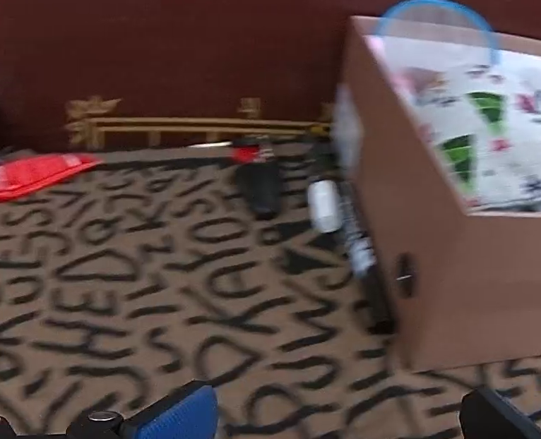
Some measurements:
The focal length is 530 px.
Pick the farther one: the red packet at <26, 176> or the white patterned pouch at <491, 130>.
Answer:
The red packet, I'd say.
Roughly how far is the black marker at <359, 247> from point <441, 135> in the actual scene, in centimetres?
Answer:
The distance is about 9.8 centimetres.
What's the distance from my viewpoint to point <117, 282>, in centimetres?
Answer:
It's roughly 31.9 centimetres from the lens.
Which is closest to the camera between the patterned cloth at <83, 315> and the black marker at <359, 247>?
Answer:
The patterned cloth, by the look of it.
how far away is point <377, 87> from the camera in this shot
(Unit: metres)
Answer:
It's about 0.335 metres away.
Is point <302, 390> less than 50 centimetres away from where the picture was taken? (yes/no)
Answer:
Yes.
